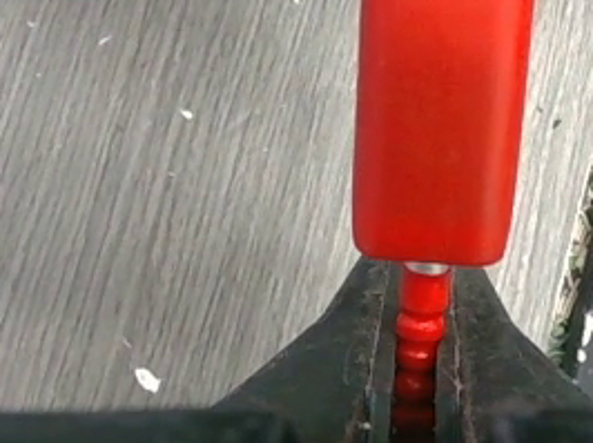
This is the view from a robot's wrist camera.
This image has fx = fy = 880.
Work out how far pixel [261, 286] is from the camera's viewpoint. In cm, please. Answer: 26.9
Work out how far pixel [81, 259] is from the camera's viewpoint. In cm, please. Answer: 26.8
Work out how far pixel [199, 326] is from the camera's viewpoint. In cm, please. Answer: 26.8
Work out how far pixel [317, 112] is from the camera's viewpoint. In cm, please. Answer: 27.3
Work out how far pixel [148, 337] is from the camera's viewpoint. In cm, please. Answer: 26.7
